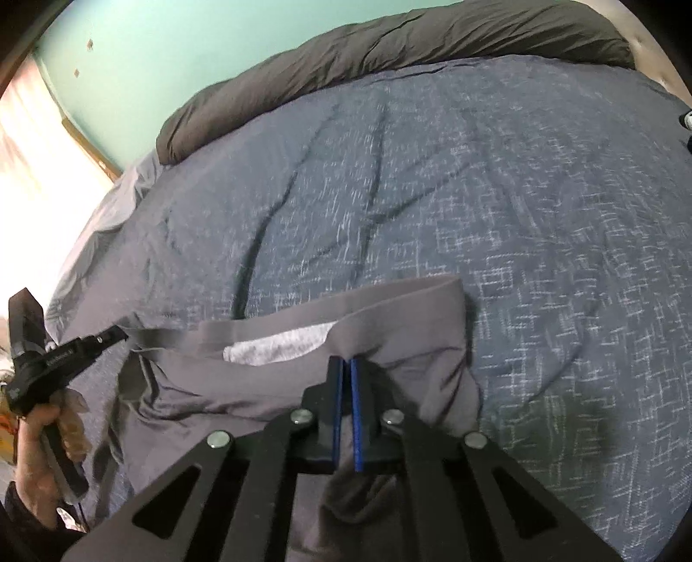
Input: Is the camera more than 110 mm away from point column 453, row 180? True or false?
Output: true
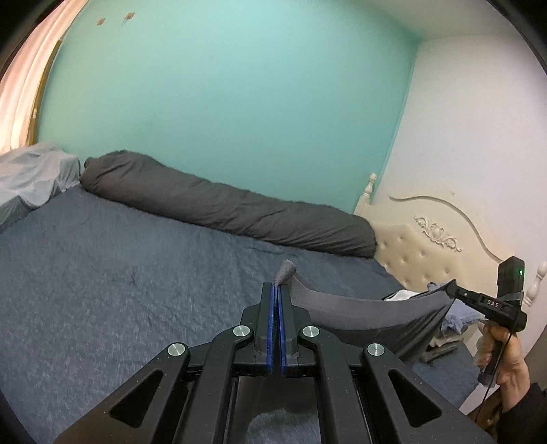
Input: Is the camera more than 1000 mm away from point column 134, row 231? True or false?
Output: false
